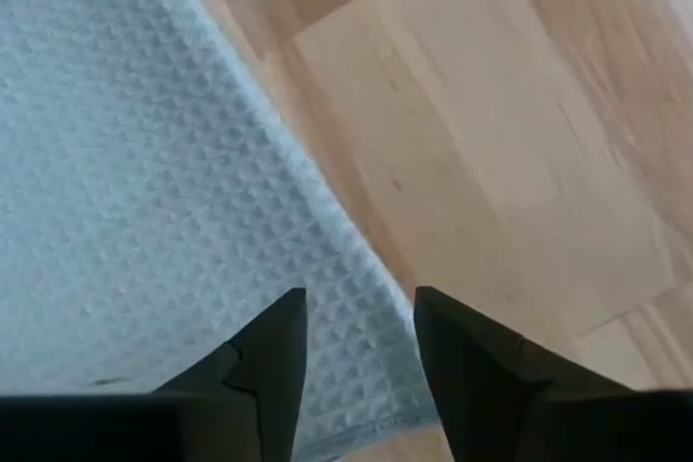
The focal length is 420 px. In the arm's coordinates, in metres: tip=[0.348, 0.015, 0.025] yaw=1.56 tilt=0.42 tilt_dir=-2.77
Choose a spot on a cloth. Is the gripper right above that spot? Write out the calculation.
Cloth: at (127, 211)
Spot straight below the gripper: (370, 289)
Offset right in the image ≈ -0.087 m
Offset up in the image ≈ 0.027 m
Image right, in the arm's axes = (cos(yaw), sin(yaw)) = (cos(1.56), sin(1.56)) = (0.011, 1.000)
Image up, in the arm's axes = (-sin(yaw), cos(yaw)) = (-1.000, 0.011)
Move = offset right · image right + offset up · image up = -0.087 · (0.011, 1.000) + 0.027 · (-1.000, 0.011) = (-0.028, -0.087) m
Goal = tip + move = (0.348, 0.015) + (-0.028, -0.087) = (0.320, -0.072) m
Length of the move = √((-0.028)² + (-0.087)²) = 0.091 m
Lined up (within 0.02 m)? 0.091 ≥ 0.02, so no
